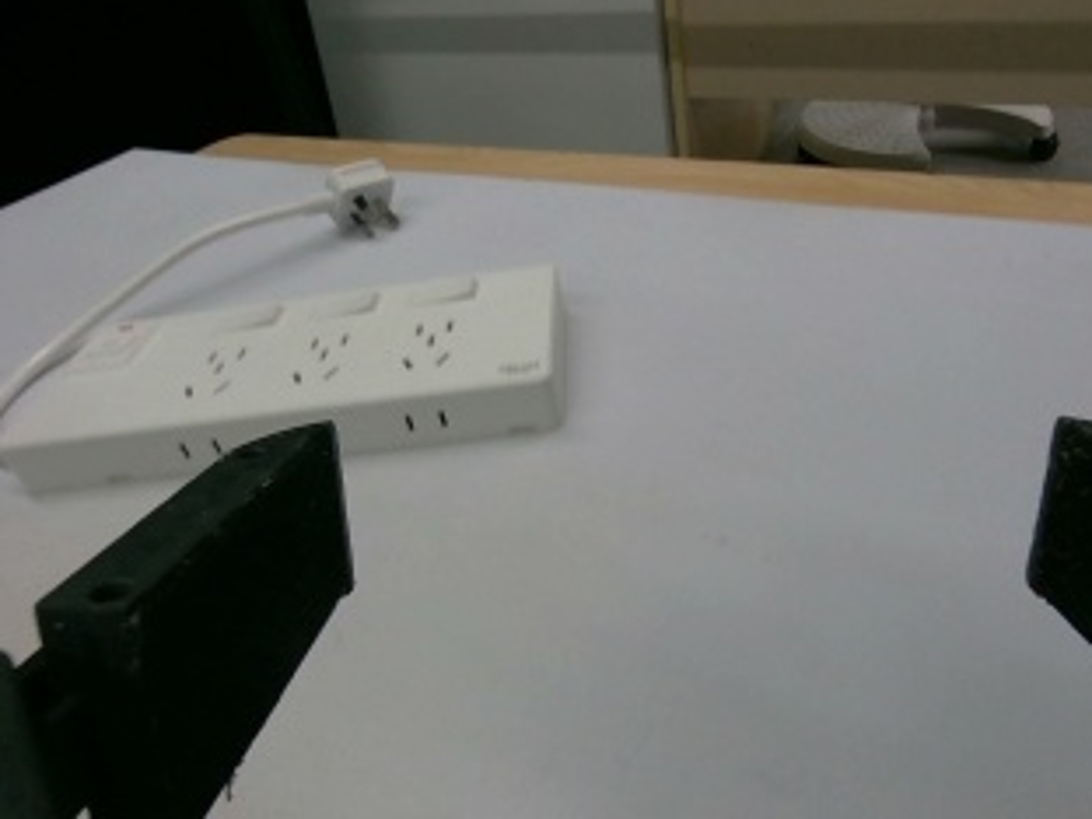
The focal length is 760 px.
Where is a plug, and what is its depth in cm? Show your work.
Position in the image: (362, 183)
Edge pixels: (357, 161), (366, 230)
Size in the image = sqrt((366 - 357)**2 + (230 - 161)**2) = 70 px
Actual size ~ 3.9 cm
Distance from the camera = focal length * actual size / size in the image = 760 * 3.9 / 70 = 42.3 cm
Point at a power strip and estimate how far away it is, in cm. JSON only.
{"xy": [418, 362], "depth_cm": 29.0}
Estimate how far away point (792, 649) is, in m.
0.203
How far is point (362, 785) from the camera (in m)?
0.188
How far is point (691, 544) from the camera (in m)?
0.235
